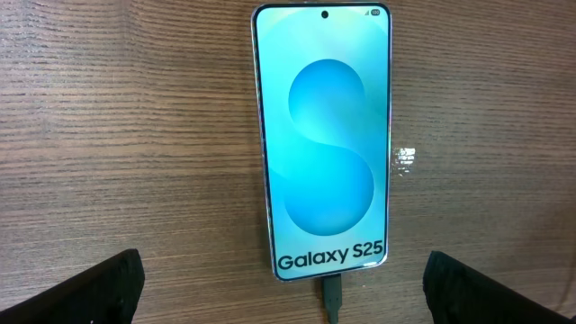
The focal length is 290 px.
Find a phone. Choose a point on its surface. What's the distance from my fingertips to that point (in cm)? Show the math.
Where the fingertips would meet: at (285, 266), depth ≈ 9.5 cm
Phone: at (320, 41), depth ≈ 14.1 cm
Ahead = object depth - fingertip depth = 14.1 - 9.5 = 4.6 cm
Right of the fingertips ≈ 1.7 cm
Down from the fingertips ≈ -9.2 cm
Total distance = sqrt(ahead^2 + right^2 + down^2) = sqrt(4.6^2 + 1.7^2 + (-9.2)^2) = 10.4 cm
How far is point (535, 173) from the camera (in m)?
0.201
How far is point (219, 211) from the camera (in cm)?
15.8
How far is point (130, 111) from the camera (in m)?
0.138
